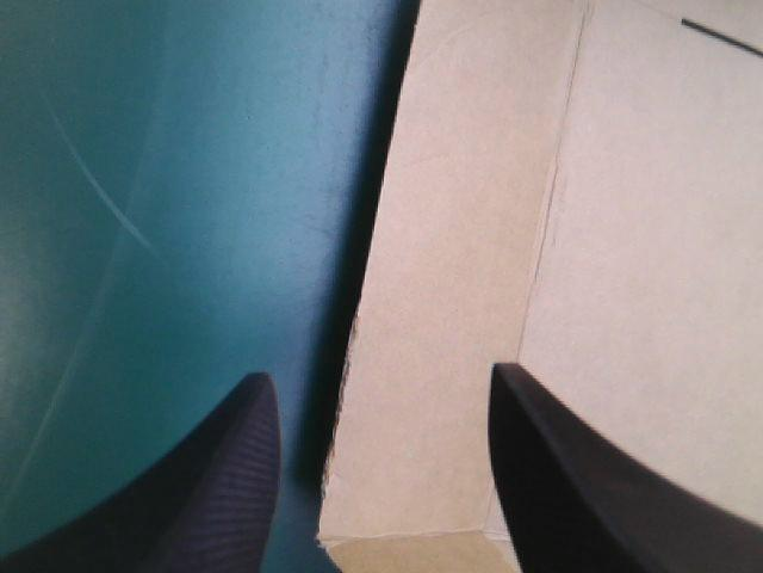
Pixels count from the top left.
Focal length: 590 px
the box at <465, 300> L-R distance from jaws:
right: 4 centimeters
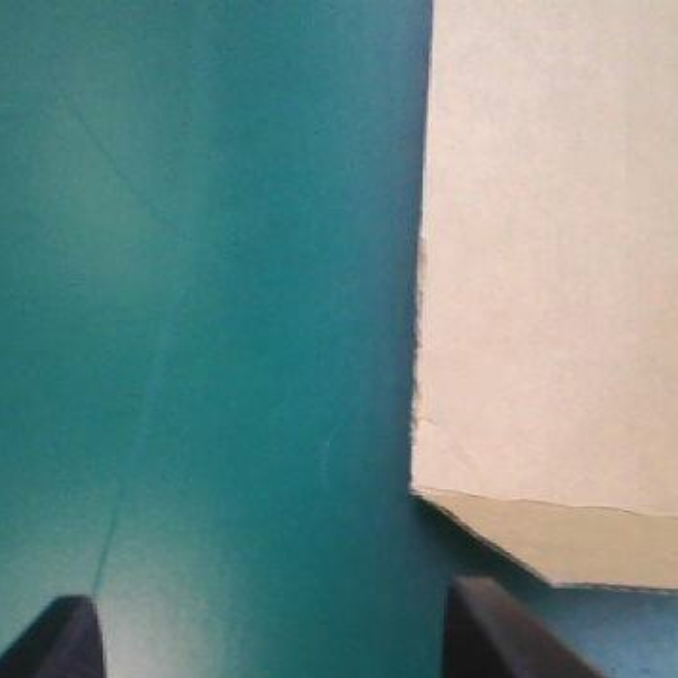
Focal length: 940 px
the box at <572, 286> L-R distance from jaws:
right: 11 centimeters
